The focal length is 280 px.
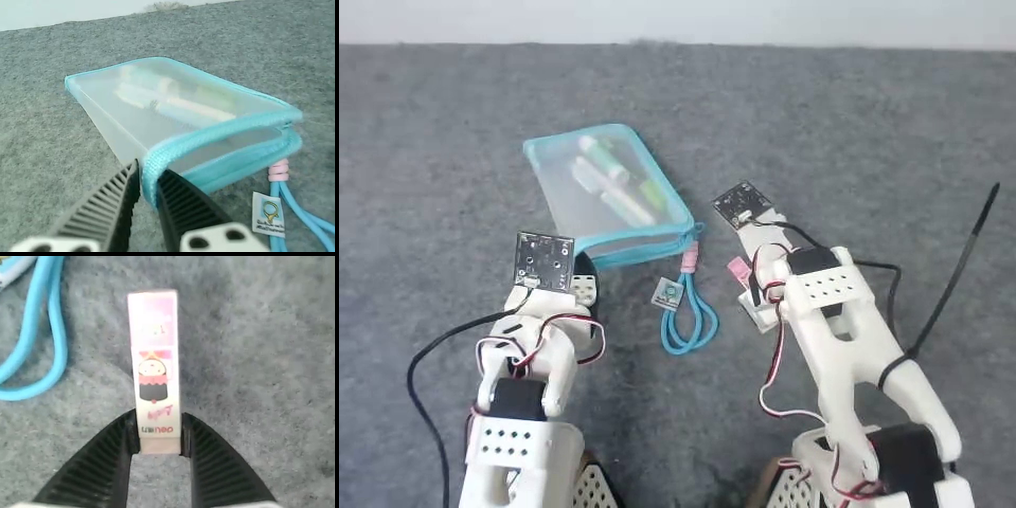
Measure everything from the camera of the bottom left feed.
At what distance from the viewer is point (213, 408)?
0.491 feet

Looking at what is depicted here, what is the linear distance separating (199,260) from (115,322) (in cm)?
4.8

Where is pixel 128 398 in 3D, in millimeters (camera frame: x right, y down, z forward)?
(-20, 8, 146)

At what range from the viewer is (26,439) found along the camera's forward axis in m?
0.15

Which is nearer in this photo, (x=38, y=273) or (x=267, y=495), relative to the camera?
(x=267, y=495)

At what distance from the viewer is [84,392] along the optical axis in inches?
5.70

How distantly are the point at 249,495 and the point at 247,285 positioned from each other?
93 millimetres

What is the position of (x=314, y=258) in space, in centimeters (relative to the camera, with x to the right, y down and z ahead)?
(6.8, -5.8, 12.9)

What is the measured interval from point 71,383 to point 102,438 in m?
0.05

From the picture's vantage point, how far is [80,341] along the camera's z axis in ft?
0.45

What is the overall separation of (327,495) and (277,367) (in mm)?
85

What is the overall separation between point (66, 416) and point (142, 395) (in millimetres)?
55

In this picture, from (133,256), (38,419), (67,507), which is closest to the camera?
(67,507)

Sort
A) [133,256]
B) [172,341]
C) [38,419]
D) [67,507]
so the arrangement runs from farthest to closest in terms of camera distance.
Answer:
[38,419], [133,256], [172,341], [67,507]

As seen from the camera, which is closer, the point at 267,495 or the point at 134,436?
the point at 267,495

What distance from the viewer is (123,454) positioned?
105 millimetres

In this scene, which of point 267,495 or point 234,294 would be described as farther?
point 234,294

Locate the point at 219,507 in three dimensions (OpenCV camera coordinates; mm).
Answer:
(15, 36, 82)

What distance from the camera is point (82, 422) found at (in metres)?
0.15

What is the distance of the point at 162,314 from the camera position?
0.10 m

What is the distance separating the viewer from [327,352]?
14.2cm

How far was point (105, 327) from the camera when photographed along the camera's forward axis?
136 millimetres
